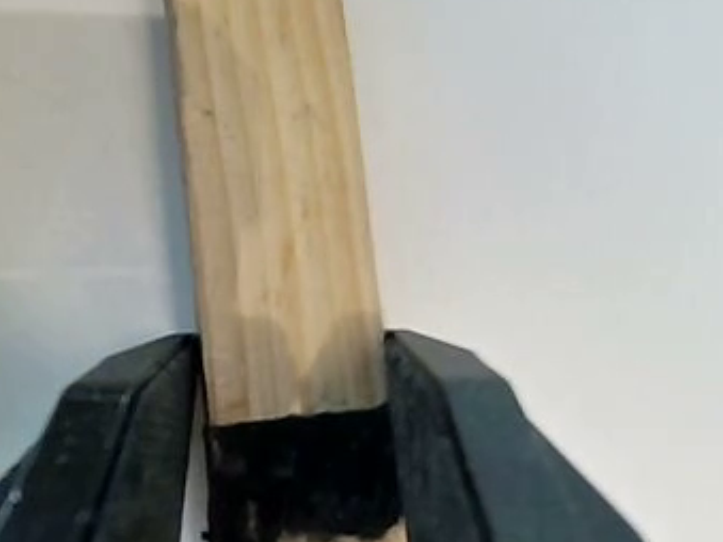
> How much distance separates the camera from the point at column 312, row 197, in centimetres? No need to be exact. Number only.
10
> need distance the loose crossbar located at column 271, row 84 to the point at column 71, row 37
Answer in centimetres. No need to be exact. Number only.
4
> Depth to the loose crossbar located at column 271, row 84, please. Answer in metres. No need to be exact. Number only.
0.10
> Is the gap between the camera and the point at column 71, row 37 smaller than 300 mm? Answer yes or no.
yes
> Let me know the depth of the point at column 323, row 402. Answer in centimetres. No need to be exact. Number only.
9
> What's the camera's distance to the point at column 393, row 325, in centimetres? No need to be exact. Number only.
11
